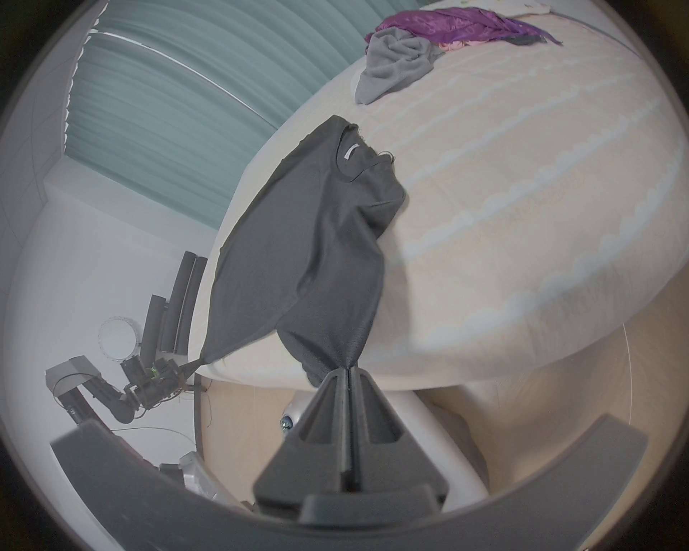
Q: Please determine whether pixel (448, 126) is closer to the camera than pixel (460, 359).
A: nope
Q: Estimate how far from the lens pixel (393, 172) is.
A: about 198 millimeters
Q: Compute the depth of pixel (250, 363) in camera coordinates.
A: about 270 millimeters
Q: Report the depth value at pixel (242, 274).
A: about 392 millimeters
